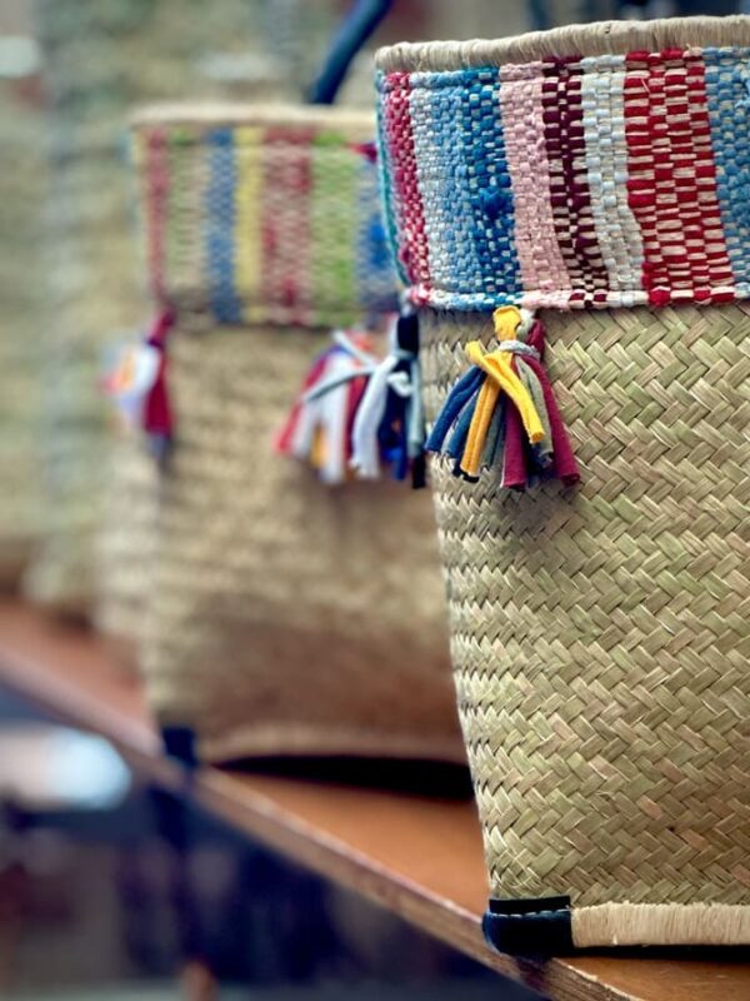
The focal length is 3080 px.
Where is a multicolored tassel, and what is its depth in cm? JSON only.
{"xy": [506, 411], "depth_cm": 101.5}
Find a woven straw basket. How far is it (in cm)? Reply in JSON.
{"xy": [245, 512], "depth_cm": 139.4}
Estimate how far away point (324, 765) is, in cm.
145.5
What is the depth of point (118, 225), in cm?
183.2
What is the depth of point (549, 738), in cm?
105.2
